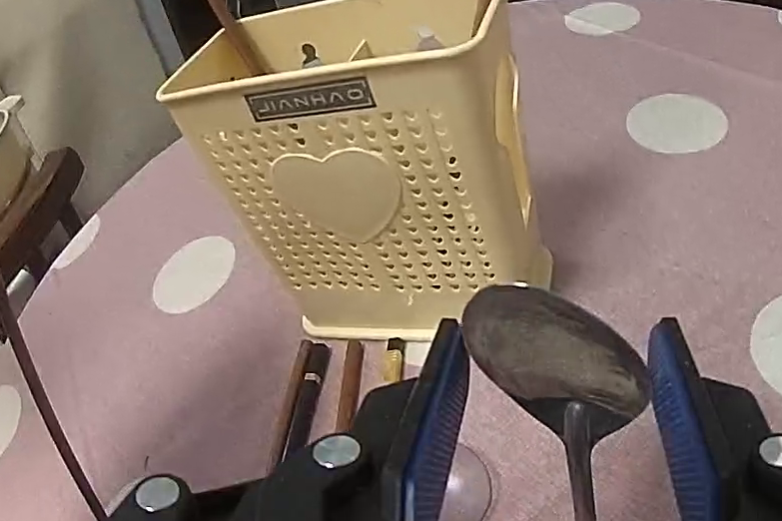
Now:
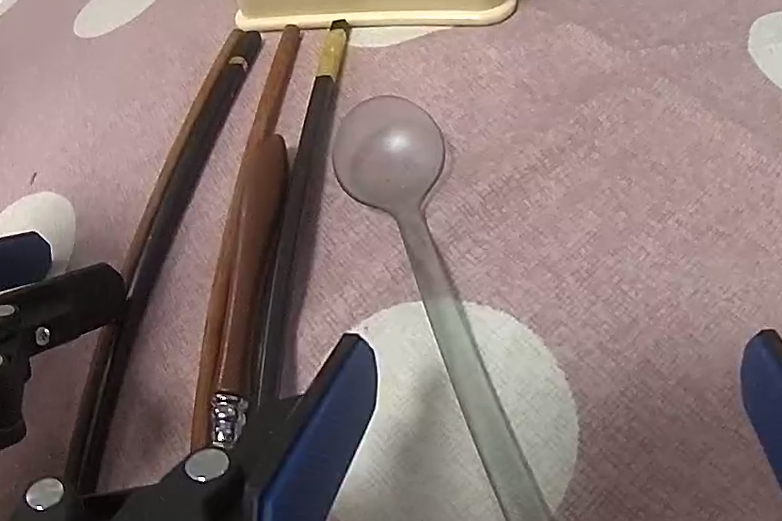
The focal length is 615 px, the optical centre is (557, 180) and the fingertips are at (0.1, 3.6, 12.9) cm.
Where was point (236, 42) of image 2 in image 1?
[307, 356]
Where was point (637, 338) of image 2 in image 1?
out of view
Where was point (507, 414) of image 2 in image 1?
out of view
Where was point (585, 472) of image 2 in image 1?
out of view
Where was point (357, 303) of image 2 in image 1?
out of view
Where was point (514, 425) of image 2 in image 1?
out of view
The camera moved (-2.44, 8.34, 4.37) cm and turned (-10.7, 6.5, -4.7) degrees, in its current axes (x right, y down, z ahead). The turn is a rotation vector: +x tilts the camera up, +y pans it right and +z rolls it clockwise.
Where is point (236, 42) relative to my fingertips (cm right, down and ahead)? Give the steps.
In image 1: (307, 356)
Lens distortion: too large to triangulate
Depth ≈ 23.4 cm
Right of the camera ≈ -13.8 cm
Down from the camera ≈ -6.0 cm
From the fingertips = (right, down, depth) − fingertips = (-13.8, -6.0, 23.4) − (0.1, 3.6, 12.9) = (-13.9, -9.6, 10.5) cm
Between the fingers? no
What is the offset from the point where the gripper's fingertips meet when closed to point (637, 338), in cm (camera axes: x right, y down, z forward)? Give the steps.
In image 1: out of view, so can't triangulate
Depth ≈ 15.4 cm
Right of the camera ≈ 2.1 cm
Down from the camera ≈ 4.1 cm
From the fingertips = (right, down, depth) − fingertips = (2.1, 4.1, 15.4) − (0.1, 3.6, 12.9) = (2.0, 0.5, 2.5) cm
Between the fingers? no
